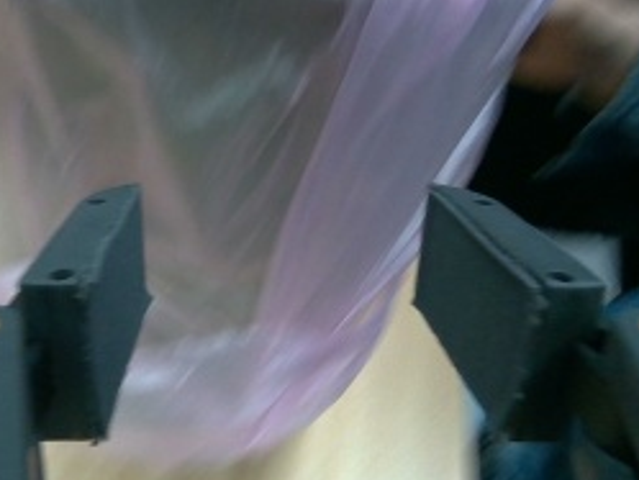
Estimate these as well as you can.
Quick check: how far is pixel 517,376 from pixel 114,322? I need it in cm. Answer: About 6.0 cm
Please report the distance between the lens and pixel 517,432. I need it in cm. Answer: About 8.2 cm
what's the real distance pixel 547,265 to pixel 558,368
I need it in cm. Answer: About 1.4 cm
